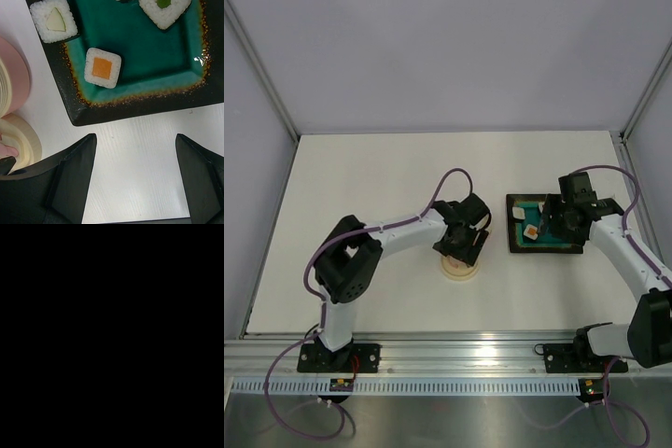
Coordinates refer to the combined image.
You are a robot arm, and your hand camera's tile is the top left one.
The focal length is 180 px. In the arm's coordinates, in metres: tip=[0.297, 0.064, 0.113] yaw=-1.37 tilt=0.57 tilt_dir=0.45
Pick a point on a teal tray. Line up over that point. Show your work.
Teal tray: pixel (210, 93)
Where the gripper would land: (146, 109)
Gap right in the picture ≈ 0.074 m
Gap up in the picture ≈ 0.021 m
Picture right, in the arm's axes = (cos(yaw), sin(yaw)) = (cos(-1.37), sin(-1.37)) = (0.199, -0.980)
Picture up, in the arm's axes = (-sin(yaw), cos(yaw)) = (0.980, 0.199)
Move = gap right × picture right + gap up × picture up = 0.074 × (0.199, -0.980) + 0.021 × (0.980, 0.199) = (0.035, -0.068) m
New position = tip + move = (0.297, 0.064) + (0.035, -0.068) = (0.332, -0.004) m
Distance to move = √(0.035² + (-0.068)²) = 0.076 m
Lined up before the move (within 0.02 m)? 0.076 ≥ 0.02, so no
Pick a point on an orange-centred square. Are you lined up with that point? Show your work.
Orange-centred square: pixel (103, 67)
Where the gripper would land: (146, 109)
Gap right in the picture ≈ -0.047 m
Gap up in the picture ≈ 0.049 m
Picture right, in the arm's axes = (cos(yaw), sin(yaw)) = (cos(-1.37), sin(-1.37)) = (0.199, -0.980)
Picture up, in the arm's axes = (-sin(yaw), cos(yaw)) = (0.980, 0.199)
Move = gap right × picture right + gap up × picture up = -0.047 × (0.199, -0.980) + 0.049 × (0.980, 0.199) = (0.039, 0.056) m
New position = tip + move = (0.297, 0.064) + (0.039, 0.056) = (0.336, 0.120) m
Distance to move = √(0.039² + 0.056²) = 0.068 m
Lined up (within 0.02 m)? 0.068 ≥ 0.02, so no
